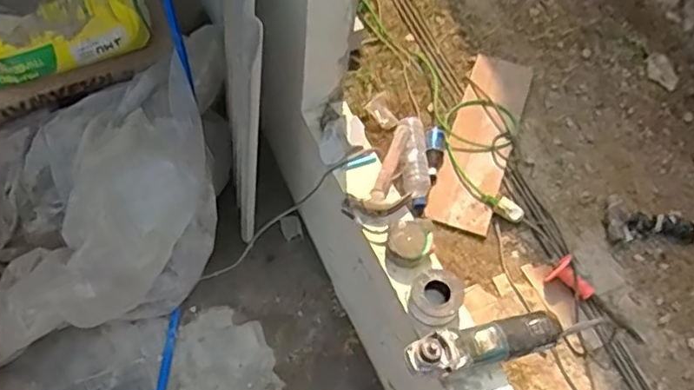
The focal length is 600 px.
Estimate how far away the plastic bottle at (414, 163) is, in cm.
147.4
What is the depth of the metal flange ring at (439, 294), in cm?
98.2
